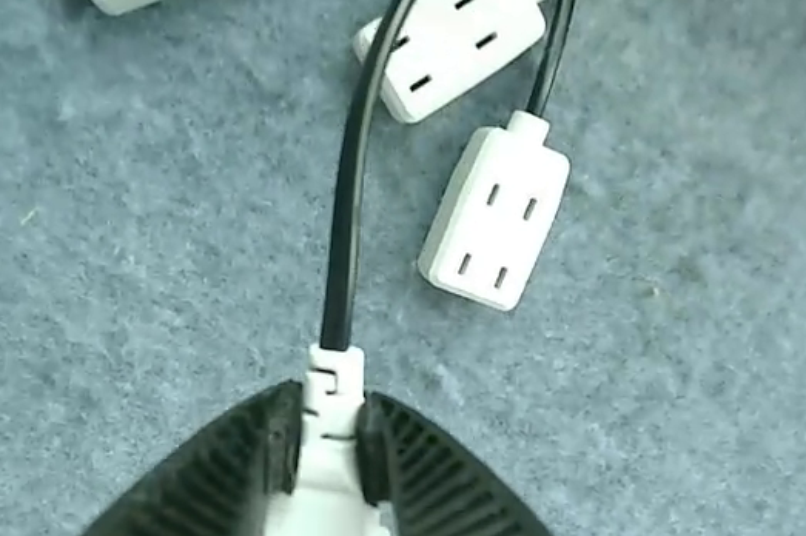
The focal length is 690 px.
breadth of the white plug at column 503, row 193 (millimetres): 33
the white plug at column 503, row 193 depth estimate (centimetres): 20.1
